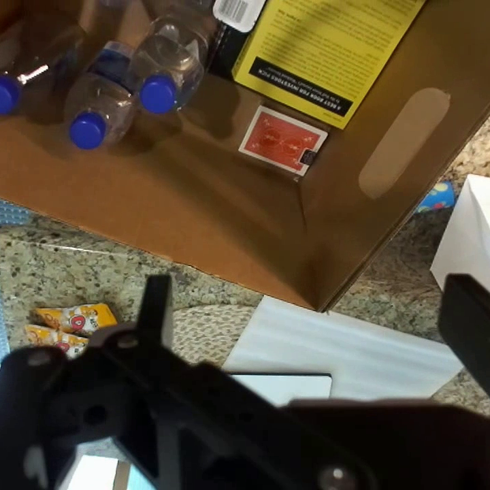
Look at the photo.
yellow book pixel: (329, 54)
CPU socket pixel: not in frame
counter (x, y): (105, 262)
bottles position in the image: (101, 105)
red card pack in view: yes
